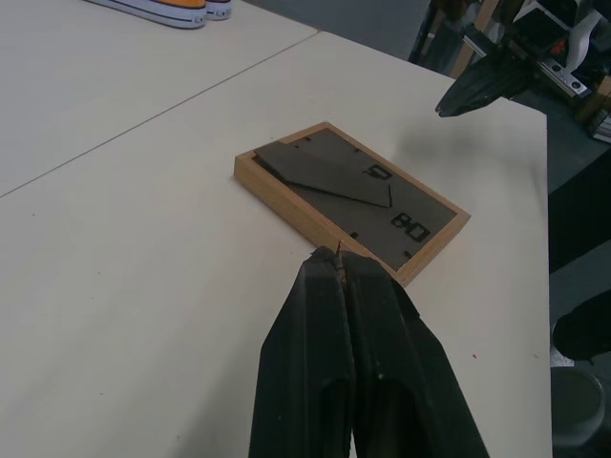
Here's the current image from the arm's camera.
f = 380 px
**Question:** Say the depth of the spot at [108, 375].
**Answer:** Approx. 18.5cm.

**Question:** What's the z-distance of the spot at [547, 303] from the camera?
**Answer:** Approx. 29.4cm.

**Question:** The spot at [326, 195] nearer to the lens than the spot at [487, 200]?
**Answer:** Yes.

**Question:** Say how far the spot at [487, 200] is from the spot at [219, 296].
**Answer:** Approx. 28.0cm.

